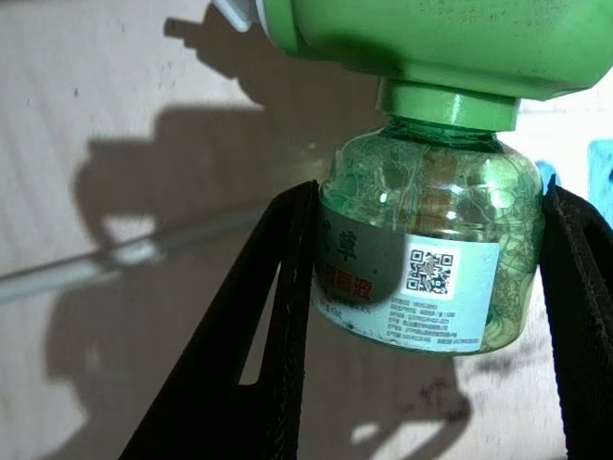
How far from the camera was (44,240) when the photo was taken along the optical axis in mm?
211

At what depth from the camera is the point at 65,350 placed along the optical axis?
215 mm

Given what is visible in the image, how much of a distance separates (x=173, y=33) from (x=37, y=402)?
13.3cm

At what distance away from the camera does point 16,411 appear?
21.6 centimetres

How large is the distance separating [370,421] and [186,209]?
10.3 cm

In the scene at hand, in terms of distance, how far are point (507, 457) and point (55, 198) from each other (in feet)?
0.63

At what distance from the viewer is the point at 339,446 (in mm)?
225

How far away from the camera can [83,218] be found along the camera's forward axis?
211 mm

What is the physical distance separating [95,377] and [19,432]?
31 mm

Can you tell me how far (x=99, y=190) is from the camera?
0.21 m

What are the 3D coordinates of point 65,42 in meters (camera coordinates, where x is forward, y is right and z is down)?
(0.207, -0.078, -0.062)

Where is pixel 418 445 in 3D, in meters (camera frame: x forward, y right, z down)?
(0.227, 0.043, 0.082)

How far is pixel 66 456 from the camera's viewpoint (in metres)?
0.22

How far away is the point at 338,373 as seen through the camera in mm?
222

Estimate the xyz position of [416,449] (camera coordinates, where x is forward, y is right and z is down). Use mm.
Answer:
(227, 43, 84)

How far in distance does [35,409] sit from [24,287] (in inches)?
1.66

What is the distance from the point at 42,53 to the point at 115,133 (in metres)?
0.03

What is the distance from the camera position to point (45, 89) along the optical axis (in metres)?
0.21
